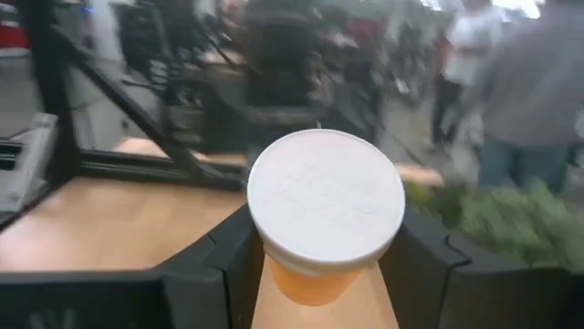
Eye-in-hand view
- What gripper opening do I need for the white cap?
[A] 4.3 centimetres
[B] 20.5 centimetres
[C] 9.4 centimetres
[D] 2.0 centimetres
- A
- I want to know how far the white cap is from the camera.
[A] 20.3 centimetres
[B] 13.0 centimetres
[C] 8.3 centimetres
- C
